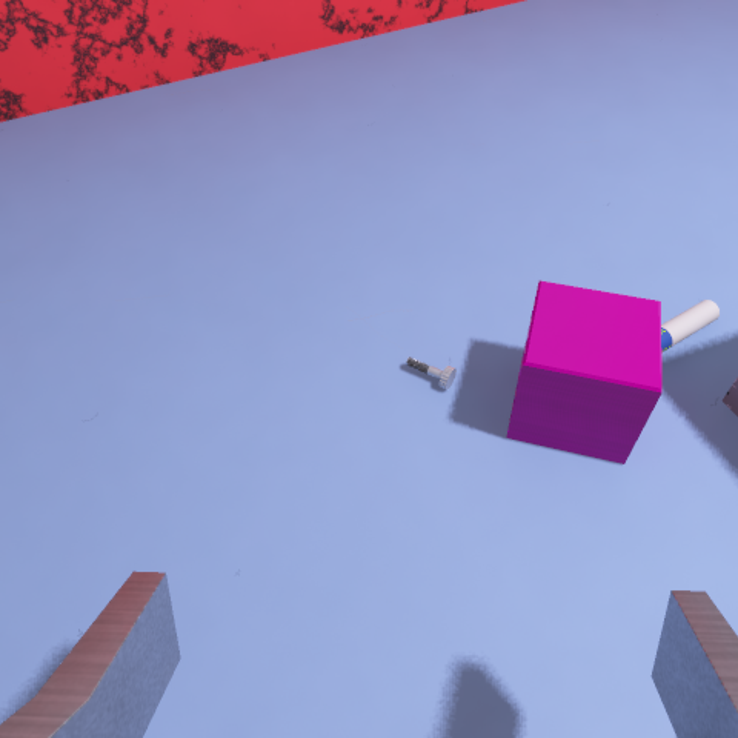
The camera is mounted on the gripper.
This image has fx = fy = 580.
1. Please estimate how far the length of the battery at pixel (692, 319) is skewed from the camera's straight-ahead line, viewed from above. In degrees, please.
62 degrees
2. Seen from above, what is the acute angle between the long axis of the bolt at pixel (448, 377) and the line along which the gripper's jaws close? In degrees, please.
28 degrees
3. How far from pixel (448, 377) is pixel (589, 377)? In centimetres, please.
6.3 cm
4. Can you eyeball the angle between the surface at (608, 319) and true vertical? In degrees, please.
90 degrees
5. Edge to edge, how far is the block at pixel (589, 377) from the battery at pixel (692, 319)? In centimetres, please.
1.3 cm
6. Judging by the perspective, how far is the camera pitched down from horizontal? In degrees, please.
49 degrees
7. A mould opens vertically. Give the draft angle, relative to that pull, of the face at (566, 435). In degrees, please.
0 degrees
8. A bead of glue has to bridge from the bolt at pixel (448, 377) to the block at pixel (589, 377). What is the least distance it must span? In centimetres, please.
2.5 cm
